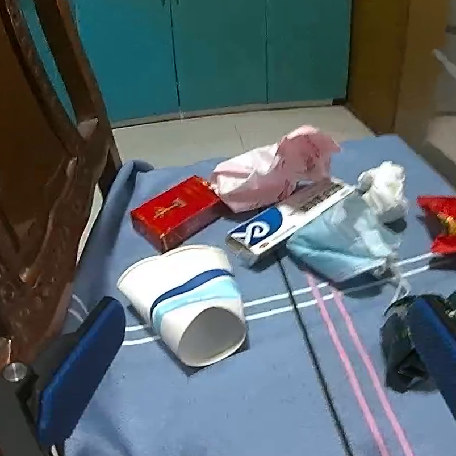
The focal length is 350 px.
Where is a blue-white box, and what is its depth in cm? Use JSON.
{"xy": [280, 223], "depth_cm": 31.0}
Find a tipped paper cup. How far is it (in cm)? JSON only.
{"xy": [189, 305], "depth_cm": 21.0}
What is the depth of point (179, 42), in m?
1.379
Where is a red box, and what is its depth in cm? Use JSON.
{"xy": [176, 212], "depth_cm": 32.6}
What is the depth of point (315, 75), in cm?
161.3
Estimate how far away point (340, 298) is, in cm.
26.4
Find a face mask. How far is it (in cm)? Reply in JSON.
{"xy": [337, 246], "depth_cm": 26.1}
